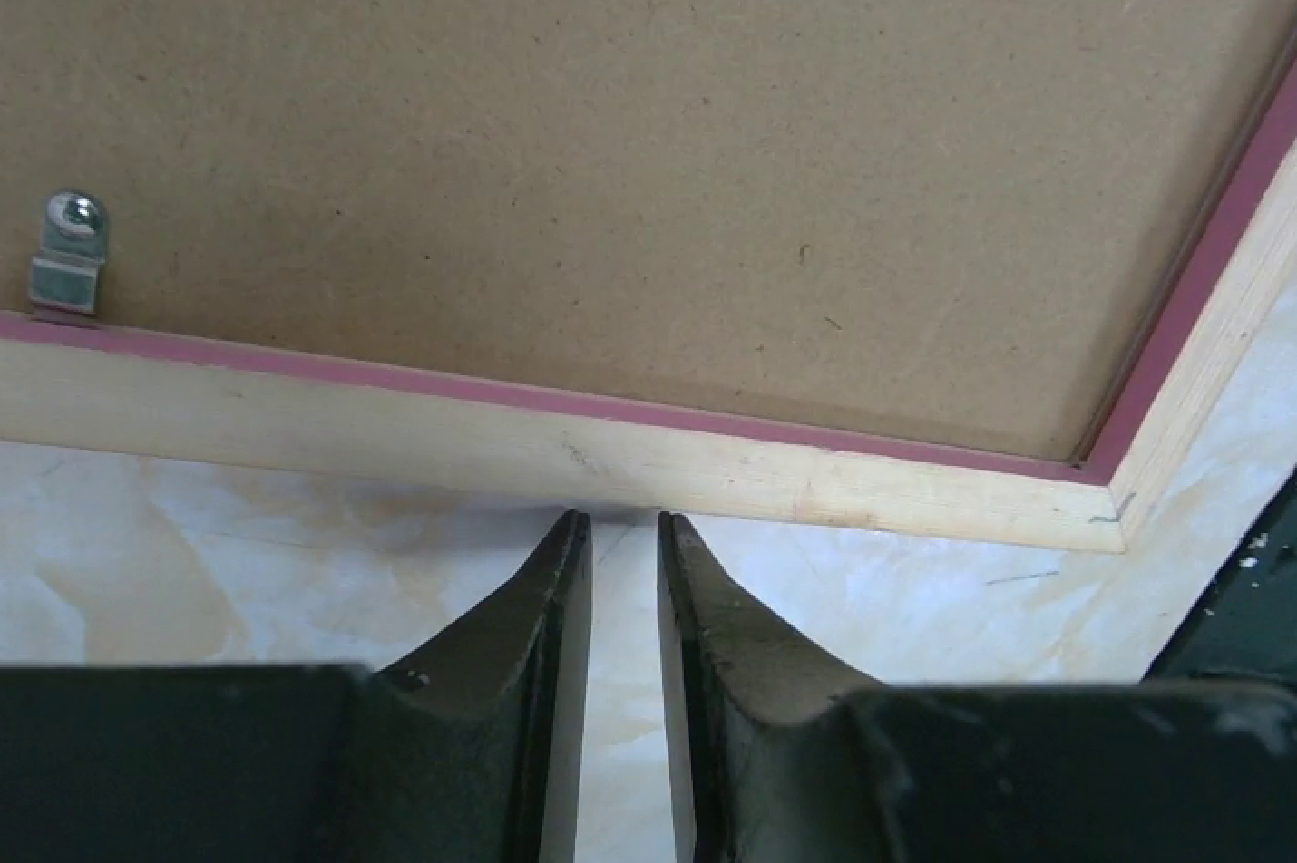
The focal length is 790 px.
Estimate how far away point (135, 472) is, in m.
0.13
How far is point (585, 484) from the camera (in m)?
0.14
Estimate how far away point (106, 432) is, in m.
0.11
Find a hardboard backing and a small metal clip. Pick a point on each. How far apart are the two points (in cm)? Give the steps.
Hardboard backing: at (817, 209), depth ~ 12.5 cm
Small metal clip: at (75, 232), depth ~ 10.5 cm
Offset in the image plane ~ 10.5 cm
Depth offset = 12.5 - 10.5 = 2.0 cm
Straight-line distance = sqrt(offset in the image plane**2 + depth offset**2) = sqrt(10.5**2 + 2.0**2) = 10.7 cm
